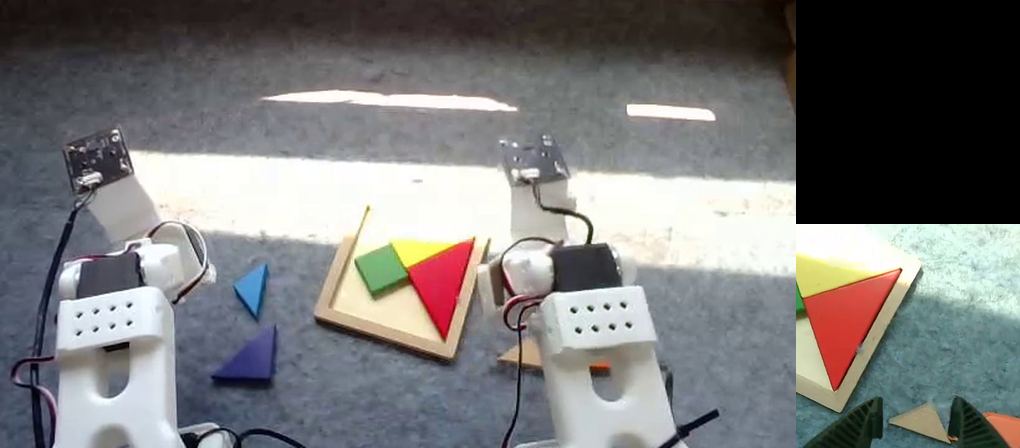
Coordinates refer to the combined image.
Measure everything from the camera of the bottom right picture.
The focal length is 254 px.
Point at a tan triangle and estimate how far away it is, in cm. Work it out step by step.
Location: (922, 420)
Opposite edges: (919, 433), (930, 403)
Span in pixels = √((930 - 919)² + (433 - 403)²) = 32 px
Actual span ≈ 2.4 cm
Distance = focal length × actual span / span in pixels = 254 × 2.4 / 32 = 19.1 cm
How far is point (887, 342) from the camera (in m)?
0.185
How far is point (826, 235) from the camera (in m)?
0.172
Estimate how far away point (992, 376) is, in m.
0.188
